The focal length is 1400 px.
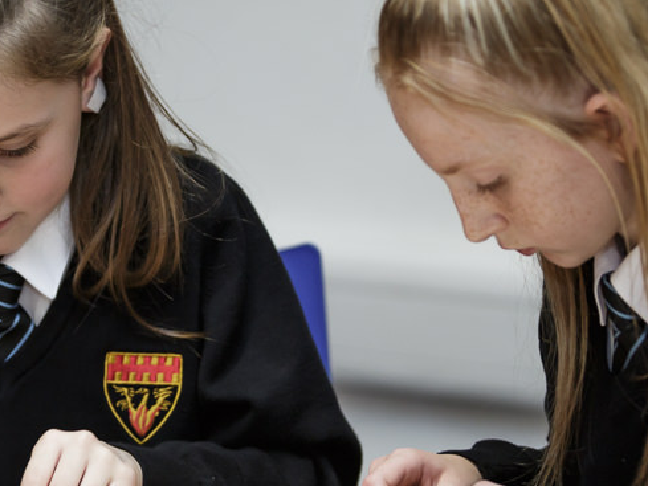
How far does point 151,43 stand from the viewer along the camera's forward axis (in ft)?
9.65

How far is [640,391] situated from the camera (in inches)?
46.5

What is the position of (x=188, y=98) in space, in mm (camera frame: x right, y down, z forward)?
(-290, -310, 3000)

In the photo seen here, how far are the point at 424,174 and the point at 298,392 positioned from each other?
4.77 feet

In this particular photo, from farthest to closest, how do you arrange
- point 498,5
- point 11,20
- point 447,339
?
1. point 447,339
2. point 11,20
3. point 498,5

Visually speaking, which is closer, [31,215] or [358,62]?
[31,215]

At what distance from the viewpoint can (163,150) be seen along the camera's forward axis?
1430mm

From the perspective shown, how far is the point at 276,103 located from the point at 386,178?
0.28m

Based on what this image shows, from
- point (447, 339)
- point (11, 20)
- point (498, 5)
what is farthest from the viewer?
point (447, 339)

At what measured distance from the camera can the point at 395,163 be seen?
111 inches

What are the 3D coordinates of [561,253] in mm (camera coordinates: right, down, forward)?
(187, 9, 1134)

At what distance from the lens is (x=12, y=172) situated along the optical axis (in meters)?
1.28

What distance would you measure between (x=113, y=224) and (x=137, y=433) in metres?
0.22

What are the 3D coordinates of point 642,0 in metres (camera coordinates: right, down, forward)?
(0.23, -0.18, 1.07)

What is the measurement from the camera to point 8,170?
1.27 metres

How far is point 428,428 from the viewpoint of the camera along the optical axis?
9.56ft

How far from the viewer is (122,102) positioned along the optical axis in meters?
1.42

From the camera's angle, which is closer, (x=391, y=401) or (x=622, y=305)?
(x=622, y=305)

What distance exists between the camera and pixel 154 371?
141 centimetres

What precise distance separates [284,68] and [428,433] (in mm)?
810

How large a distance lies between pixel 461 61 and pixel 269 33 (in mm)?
1844

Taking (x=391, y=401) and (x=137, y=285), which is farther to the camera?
(x=391, y=401)

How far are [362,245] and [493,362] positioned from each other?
37cm
